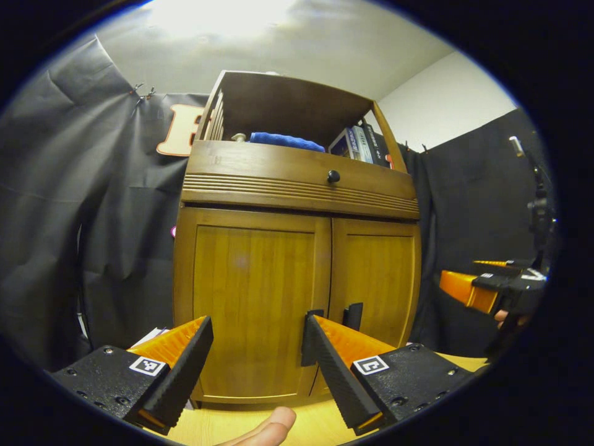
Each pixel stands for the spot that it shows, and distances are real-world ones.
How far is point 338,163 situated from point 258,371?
49.7cm

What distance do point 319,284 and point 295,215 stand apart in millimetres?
144

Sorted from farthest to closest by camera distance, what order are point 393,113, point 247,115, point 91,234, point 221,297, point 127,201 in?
point 393,113, point 247,115, point 127,201, point 91,234, point 221,297

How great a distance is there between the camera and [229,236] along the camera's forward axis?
0.986 feet

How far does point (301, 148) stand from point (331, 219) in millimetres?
186

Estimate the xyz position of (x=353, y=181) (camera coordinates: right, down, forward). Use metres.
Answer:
(0.123, -0.098, 0.401)

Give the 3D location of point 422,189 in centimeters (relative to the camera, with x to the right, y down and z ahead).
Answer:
(86.3, -24.8, 112.4)

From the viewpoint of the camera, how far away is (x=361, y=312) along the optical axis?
1.053 ft

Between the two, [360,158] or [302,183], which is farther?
[360,158]

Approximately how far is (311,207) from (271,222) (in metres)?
0.079

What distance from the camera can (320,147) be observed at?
43.1 centimetres

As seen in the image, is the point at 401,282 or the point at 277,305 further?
the point at 401,282

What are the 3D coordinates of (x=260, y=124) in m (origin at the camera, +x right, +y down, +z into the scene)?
(-0.129, -0.460, 0.708)

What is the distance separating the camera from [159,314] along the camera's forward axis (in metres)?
0.491

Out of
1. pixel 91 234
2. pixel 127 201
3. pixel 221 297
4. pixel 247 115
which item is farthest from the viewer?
pixel 247 115

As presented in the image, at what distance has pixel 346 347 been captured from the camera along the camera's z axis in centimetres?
9.5

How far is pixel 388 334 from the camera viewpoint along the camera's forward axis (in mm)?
365

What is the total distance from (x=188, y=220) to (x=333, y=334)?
275 millimetres

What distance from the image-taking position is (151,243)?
1.745 feet

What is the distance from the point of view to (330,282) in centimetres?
34.2

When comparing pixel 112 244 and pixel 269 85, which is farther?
pixel 269 85

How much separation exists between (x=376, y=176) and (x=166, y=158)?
71.4 centimetres

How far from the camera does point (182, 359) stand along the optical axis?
0.066 meters
